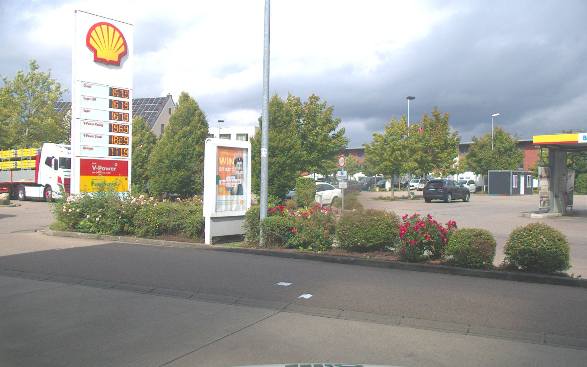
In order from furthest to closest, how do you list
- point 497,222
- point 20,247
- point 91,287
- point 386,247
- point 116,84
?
point 497,222 → point 116,84 → point 20,247 → point 386,247 → point 91,287

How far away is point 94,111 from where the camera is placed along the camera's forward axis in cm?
1704

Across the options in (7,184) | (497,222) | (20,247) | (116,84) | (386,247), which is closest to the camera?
(386,247)

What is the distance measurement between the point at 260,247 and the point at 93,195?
324 inches

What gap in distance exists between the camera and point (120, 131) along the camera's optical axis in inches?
697

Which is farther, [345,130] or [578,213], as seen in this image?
[345,130]

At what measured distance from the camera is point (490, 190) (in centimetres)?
5065

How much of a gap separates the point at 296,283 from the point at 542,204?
19.6m

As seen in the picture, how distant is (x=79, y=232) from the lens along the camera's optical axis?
14.8 metres

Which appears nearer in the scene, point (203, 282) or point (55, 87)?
point (203, 282)

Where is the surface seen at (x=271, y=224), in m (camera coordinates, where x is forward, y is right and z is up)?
(11.48, -0.63, -0.99)

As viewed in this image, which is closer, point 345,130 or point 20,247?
point 20,247

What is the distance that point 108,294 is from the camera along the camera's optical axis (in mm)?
7206

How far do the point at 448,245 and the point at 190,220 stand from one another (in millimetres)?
7127

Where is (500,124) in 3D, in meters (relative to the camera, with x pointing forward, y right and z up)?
(55.00, 22.55, 5.92)

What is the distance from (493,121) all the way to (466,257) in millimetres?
48826

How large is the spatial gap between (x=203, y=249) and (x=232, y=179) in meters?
2.37

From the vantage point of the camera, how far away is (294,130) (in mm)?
30270

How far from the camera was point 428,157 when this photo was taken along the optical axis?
1628 inches

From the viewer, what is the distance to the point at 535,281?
26.2 ft

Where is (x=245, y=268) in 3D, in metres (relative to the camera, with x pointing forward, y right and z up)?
(9.21, -0.98, -1.56)

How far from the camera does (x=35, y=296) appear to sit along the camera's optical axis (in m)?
7.08

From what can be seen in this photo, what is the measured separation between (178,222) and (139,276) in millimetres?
5336
